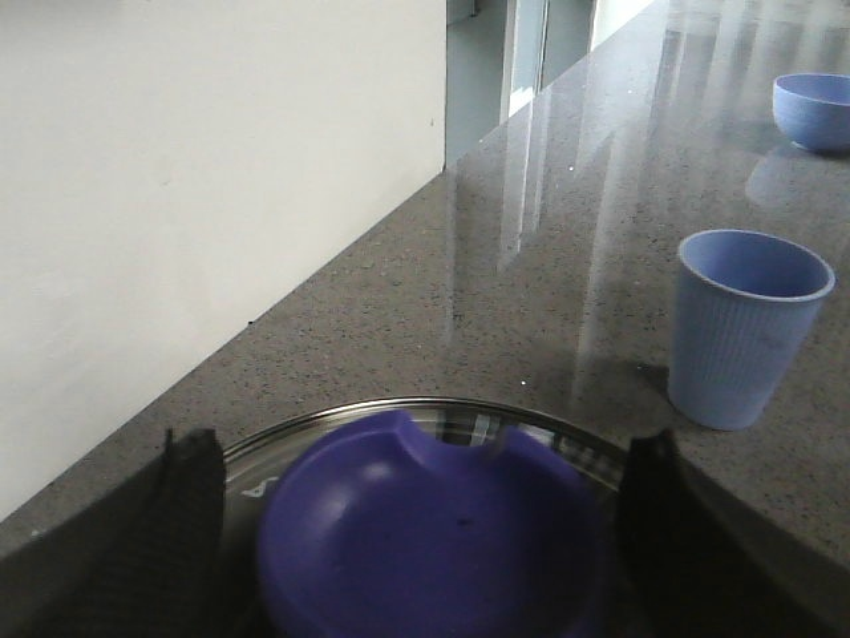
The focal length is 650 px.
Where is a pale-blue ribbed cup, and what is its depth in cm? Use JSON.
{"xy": [736, 375], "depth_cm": 38.9}
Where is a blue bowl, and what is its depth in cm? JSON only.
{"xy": [810, 100], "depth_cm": 77.4}
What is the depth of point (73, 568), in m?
0.072
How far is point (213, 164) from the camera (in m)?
0.429
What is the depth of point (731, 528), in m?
0.084
